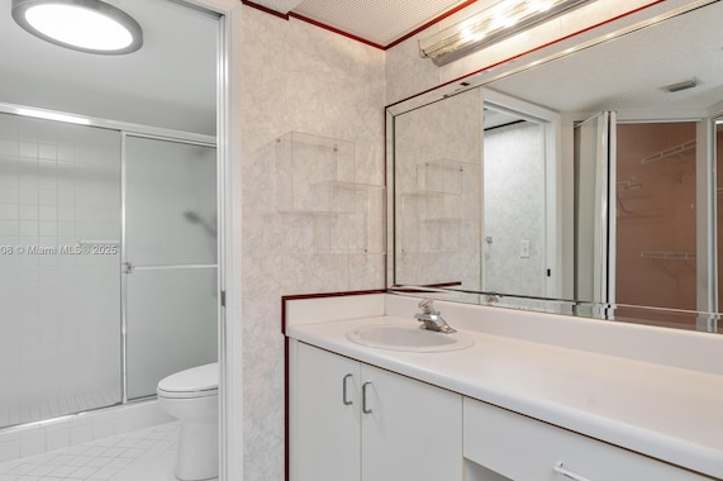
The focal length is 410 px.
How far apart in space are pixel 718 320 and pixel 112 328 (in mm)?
3205

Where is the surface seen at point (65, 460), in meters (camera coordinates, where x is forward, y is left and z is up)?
(2.25, 1.67, -1.24)

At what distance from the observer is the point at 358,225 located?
2.05 meters

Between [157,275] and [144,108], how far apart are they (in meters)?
1.17

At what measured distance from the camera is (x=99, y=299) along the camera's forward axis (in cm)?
278

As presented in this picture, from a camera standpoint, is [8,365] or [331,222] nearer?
[331,222]

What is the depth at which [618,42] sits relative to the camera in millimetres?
1295

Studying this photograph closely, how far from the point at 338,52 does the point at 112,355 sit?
2476 mm

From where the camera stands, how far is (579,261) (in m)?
1.40

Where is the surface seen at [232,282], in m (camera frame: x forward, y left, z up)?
(1.65, 0.53, -0.17)

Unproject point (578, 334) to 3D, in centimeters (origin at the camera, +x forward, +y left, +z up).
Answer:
(135, -72, -32)

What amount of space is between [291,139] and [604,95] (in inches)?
46.9

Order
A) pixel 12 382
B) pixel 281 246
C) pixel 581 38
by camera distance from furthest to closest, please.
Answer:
pixel 12 382 → pixel 281 246 → pixel 581 38

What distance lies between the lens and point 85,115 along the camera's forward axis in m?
2.68

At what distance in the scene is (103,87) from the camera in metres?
2.55

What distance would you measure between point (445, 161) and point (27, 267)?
269 cm

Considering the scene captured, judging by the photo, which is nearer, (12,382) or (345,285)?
(345,285)

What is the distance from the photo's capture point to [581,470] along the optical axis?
0.81 m

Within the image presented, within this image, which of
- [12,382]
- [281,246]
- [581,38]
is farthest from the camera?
[12,382]

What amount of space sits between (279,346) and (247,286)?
0.31m

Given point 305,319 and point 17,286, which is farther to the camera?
point 17,286

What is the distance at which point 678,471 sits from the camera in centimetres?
70

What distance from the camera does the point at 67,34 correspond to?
1.94 m
